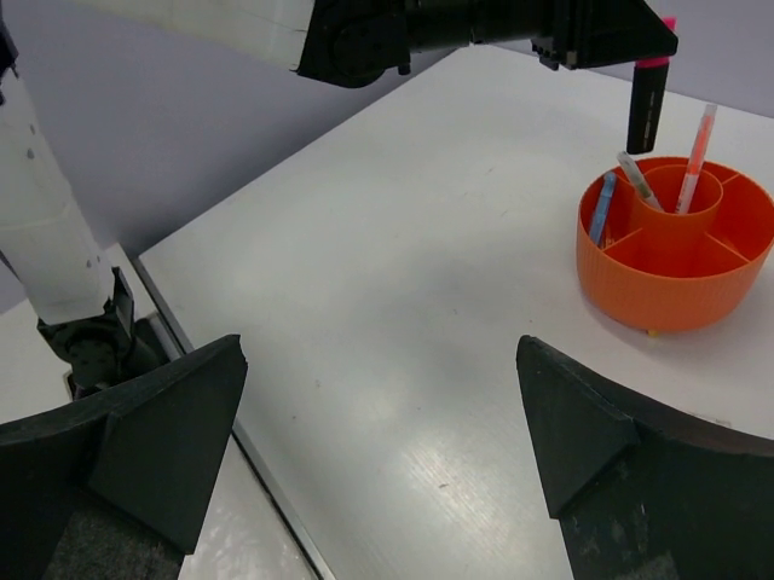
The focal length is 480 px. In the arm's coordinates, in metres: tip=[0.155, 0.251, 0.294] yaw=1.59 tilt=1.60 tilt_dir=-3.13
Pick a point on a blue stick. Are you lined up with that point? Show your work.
Blue stick: at (601, 206)
Going straight down, the gripper lands at: (487, 554)
Gap right in the image ~ 0.144 m
Gap up in the image ~ 0.260 m
Image right, in the arm's axes = (cos(yaw), sin(yaw)) = (cos(1.59), sin(1.59)) = (-0.019, 1.000)
Image up, in the arm's axes = (-sin(yaw), cos(yaw)) = (-1.000, -0.019)
Move = gap right * image right + gap up * image up = 0.144 * (-0.019, 1.000) + 0.260 * (-1.000, -0.019) = (-0.263, 0.139) m
New position = tip + move = (0.155, 0.251) + (-0.263, 0.139) = (-0.108, 0.390) m
Distance to move = sqrt((-0.263)**2 + 0.139**2) = 0.297 m
Lined up (within 0.02 m)? 0.297 >= 0.02, so no
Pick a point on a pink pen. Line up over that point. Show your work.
Pink pen: at (692, 158)
Going straight down, the gripper lands at: (487, 554)
Gap right in the image ~ 0.208 m
Gap up in the image ~ 0.244 m
Image right, in the arm's axes = (cos(yaw), sin(yaw)) = (cos(1.59), sin(1.59)) = (-0.019, 1.000)
Image up, in the arm's axes = (-sin(yaw), cos(yaw)) = (-1.000, -0.019)
Move = gap right * image right + gap up * image up = 0.208 * (-0.019, 1.000) + 0.244 * (-1.000, -0.019) = (-0.248, 0.203) m
New position = tip + move = (0.155, 0.251) + (-0.248, 0.203) = (-0.093, 0.454) m
Distance to move = sqrt((-0.248)**2 + 0.203**2) = 0.320 m
Already lined up (within 0.02 m)? 0.320 >= 0.02, so no
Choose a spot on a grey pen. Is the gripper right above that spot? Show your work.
Grey pen: at (635, 169)
Going straight down, the gripper lands at: (487, 554)
Gap right in the image ~ 0.157 m
Gap up in the image ~ 0.225 m
Image right, in the arm's axes = (cos(yaw), sin(yaw)) = (cos(1.59), sin(1.59)) = (-0.019, 1.000)
Image up, in the arm's axes = (-sin(yaw), cos(yaw)) = (-1.000, -0.019)
Move = gap right * image right + gap up * image up = 0.157 * (-0.019, 1.000) + 0.225 * (-1.000, -0.019) = (-0.228, 0.153) m
New position = tip + move = (0.155, 0.251) + (-0.228, 0.153) = (-0.073, 0.404) m
Distance to move = sqrt((-0.228)**2 + 0.153**2) = 0.275 m
Lined up (within 0.02 m)? 0.275 >= 0.02, so no
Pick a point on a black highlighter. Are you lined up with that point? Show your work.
Black highlighter: at (643, 102)
Going straight down, the gripper lands at: (487, 554)
Gap right in the image ~ 0.183 m
Gap up in the image ~ 0.289 m
Image right, in the arm's axes = (cos(yaw), sin(yaw)) = (cos(1.59), sin(1.59)) = (-0.019, 1.000)
Image up, in the arm's axes = (-sin(yaw), cos(yaw)) = (-1.000, -0.019)
Move = gap right * image right + gap up * image up = 0.183 * (-0.019, 1.000) + 0.289 * (-1.000, -0.019) = (-0.292, 0.178) m
New position = tip + move = (0.155, 0.251) + (-0.292, 0.178) = (-0.137, 0.429) m
Distance to move = sqrt((-0.292)**2 + 0.178**2) = 0.342 m
Lined up (within 0.02 m)? 0.342 >= 0.02, so no
